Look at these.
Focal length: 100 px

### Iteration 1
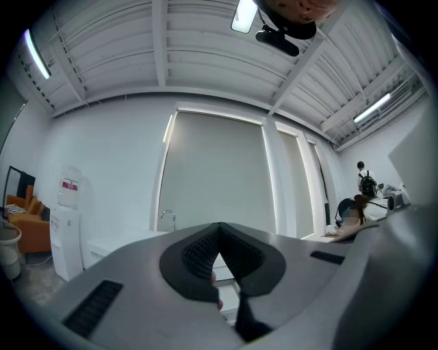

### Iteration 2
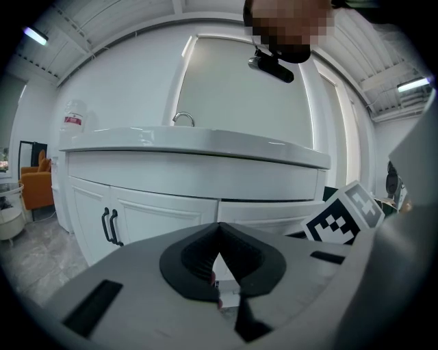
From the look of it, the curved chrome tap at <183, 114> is fifty-five centimetres from the camera.
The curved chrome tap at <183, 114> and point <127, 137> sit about forty-seven centimetres from each other.
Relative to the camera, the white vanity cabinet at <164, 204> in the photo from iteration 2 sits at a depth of twenty-one centimetres.
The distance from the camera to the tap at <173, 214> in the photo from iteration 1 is eighty-five centimetres.
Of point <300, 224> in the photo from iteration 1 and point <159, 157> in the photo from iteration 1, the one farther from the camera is point <300, 224> in the photo from iteration 1.
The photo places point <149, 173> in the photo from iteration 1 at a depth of ninety-six centimetres.
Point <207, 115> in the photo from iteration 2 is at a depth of eighty-four centimetres.
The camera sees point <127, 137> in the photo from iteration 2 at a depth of seventeen centimetres.
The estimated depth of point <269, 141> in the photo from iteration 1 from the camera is one hundred fifty-eight centimetres.
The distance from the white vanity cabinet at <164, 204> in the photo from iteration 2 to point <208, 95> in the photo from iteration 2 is one hundred one centimetres.
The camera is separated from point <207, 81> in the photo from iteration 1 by one hundred thirty centimetres.
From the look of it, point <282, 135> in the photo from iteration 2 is eighty-nine centimetres from the camera.
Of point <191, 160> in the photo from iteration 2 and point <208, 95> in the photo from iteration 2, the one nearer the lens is point <191, 160> in the photo from iteration 2.
